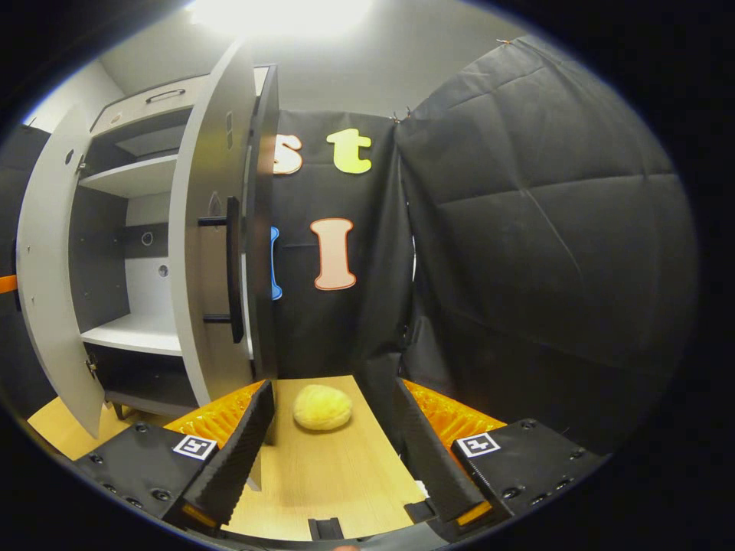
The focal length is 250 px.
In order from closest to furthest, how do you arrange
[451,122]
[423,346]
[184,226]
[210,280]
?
[184,226] < [210,280] < [451,122] < [423,346]

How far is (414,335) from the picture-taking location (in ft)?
2.78

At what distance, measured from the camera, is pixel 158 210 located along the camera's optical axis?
19.21 inches

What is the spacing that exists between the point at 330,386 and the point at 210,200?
0.75 m

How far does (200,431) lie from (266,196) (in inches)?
21.10

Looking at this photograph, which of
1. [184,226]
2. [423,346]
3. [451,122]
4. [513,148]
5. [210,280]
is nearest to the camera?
[184,226]

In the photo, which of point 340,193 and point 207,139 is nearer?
point 207,139

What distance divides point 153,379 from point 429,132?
1216mm

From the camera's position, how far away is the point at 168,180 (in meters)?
0.40

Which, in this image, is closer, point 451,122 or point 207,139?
point 207,139

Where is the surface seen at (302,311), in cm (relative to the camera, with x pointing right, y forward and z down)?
(-22.7, 83.0, 14.5)

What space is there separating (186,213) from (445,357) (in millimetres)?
776

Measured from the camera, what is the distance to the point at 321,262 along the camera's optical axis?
0.85 meters

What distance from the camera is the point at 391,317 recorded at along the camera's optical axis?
0.90 meters

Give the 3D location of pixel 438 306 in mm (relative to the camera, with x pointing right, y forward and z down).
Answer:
(228, 760, 110)

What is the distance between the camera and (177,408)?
0.33 metres

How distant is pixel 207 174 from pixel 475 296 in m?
0.63

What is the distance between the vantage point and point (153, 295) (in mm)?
504

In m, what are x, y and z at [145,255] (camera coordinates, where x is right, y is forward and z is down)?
(-0.619, 0.486, -0.072)

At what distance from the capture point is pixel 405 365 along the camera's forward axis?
0.86 metres

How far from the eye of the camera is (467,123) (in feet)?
1.76

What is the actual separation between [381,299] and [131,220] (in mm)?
905
